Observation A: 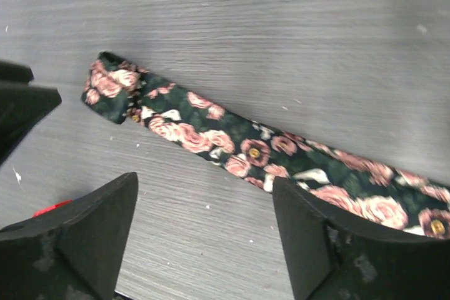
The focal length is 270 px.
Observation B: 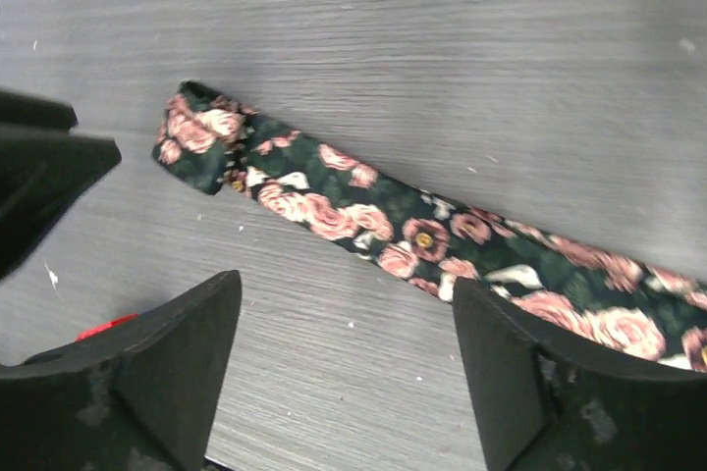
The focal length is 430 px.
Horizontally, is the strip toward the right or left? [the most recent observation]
Right

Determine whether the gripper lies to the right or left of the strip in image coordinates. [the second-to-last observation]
Left

